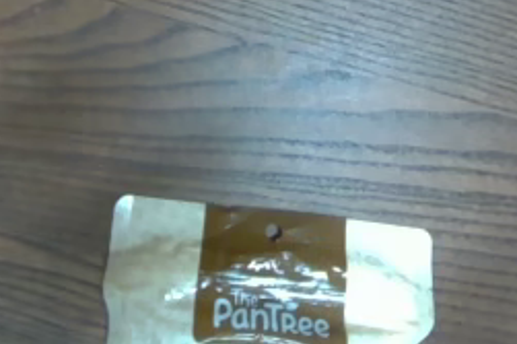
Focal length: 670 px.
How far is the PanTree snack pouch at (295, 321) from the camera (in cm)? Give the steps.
Actual size ≈ 15.7 cm
Edges: (110, 321), (433, 321)
Apparent size = 433 − 110 = 323 px
Distance = focal length × actual size ÷ apparent size = 670 × 15.7 ÷ 323 = 32.6 cm
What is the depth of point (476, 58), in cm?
33.7
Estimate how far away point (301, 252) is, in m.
0.323
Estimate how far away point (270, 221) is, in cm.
32.7
